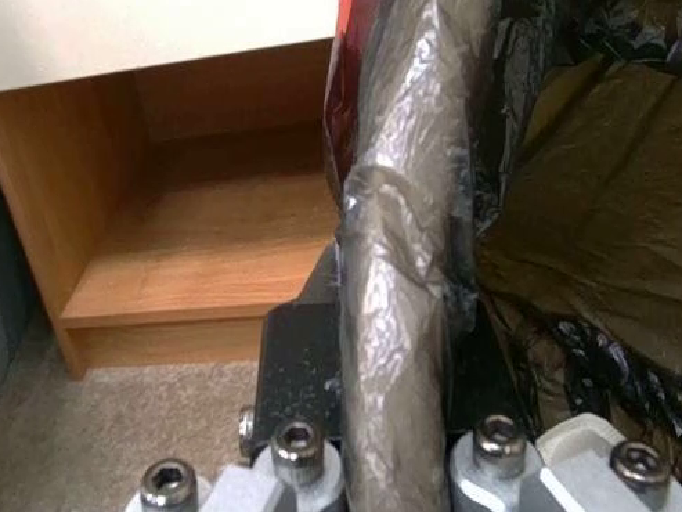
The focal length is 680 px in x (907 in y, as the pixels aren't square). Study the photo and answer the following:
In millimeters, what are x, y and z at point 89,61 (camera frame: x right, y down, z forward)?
(-223, -129, 586)

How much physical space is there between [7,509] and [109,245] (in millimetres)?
247

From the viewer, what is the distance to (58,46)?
0.58 m

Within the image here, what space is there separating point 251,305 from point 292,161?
0.21 meters

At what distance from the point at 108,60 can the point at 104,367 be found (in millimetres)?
286

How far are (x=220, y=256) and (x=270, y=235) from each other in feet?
0.19

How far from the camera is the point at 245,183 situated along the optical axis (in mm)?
834

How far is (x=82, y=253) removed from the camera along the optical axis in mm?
761

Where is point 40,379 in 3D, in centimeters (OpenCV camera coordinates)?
(-33.9, 10.5, 74.9)

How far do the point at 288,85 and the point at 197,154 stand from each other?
14.0 centimetres

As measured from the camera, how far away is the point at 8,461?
68.1 cm

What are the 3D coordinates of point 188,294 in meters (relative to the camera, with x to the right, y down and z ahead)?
(-0.162, 0.031, 0.714)

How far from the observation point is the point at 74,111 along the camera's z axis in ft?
2.45

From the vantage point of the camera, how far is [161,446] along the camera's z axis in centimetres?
67.3

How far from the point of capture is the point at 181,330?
28.43 inches

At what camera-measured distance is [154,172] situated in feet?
2.89

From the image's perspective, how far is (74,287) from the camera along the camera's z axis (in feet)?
2.44
